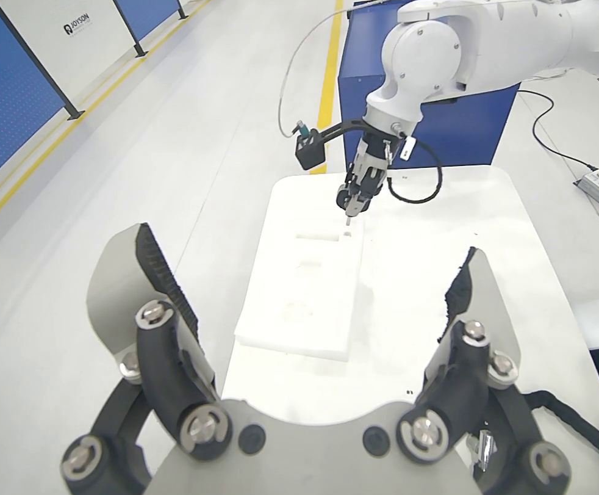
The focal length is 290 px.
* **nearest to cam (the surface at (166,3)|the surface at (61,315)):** surface at (61,315)
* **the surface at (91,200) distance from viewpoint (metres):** 1.97
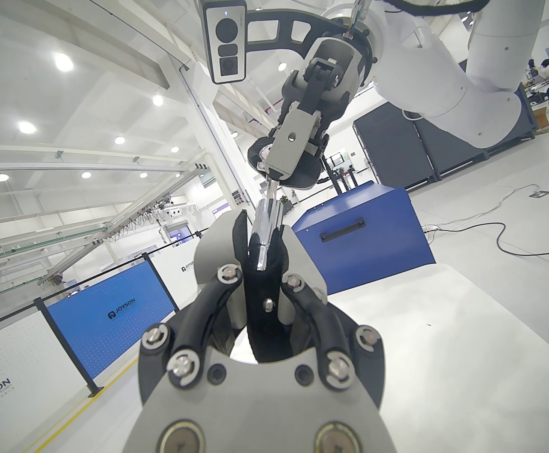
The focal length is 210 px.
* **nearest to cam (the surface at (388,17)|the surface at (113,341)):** surface at (388,17)
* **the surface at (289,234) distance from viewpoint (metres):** 0.12
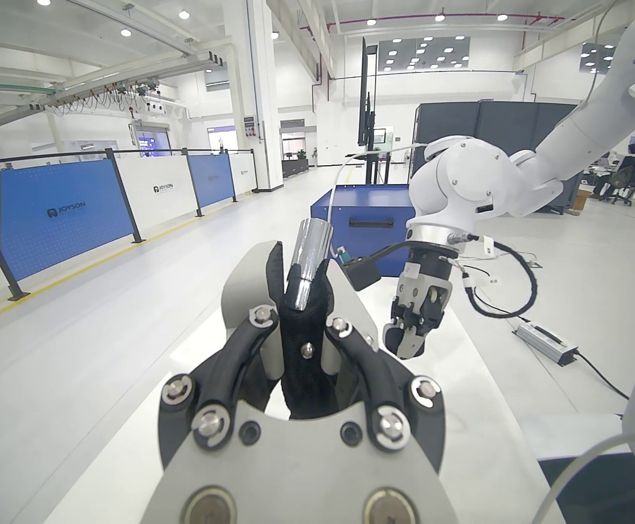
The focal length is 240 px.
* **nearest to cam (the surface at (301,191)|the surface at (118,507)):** surface at (118,507)
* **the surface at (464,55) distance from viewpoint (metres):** 5.90
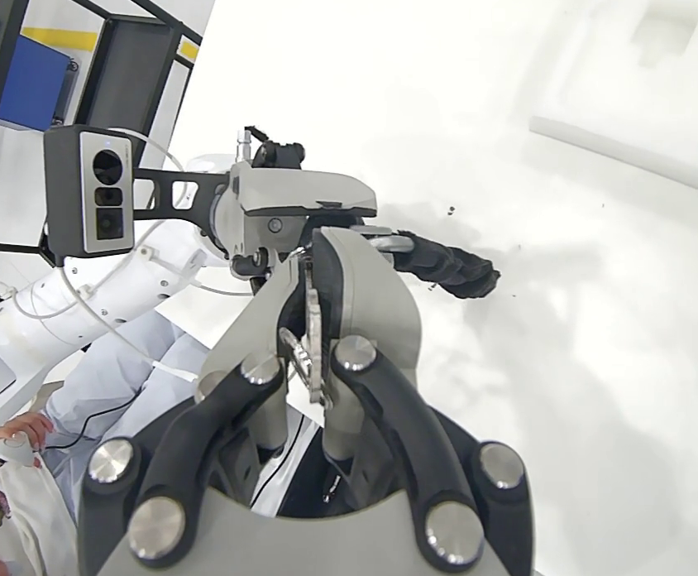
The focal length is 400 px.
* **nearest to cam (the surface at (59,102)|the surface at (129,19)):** surface at (129,19)
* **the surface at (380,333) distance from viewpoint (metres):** 0.10
